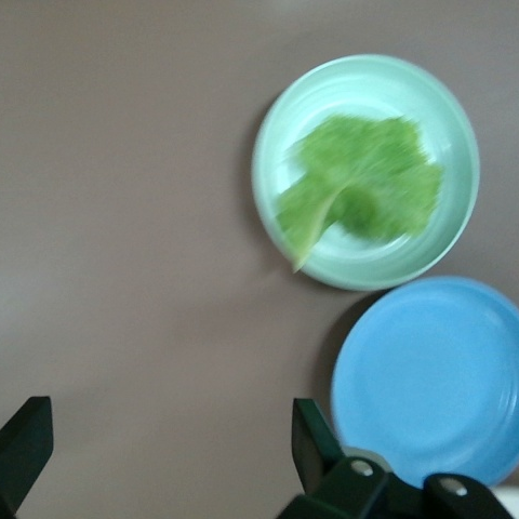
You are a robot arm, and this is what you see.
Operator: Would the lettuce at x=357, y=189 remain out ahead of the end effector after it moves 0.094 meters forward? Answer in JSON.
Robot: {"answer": true}
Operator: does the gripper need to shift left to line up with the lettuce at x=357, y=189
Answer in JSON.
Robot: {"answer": false}
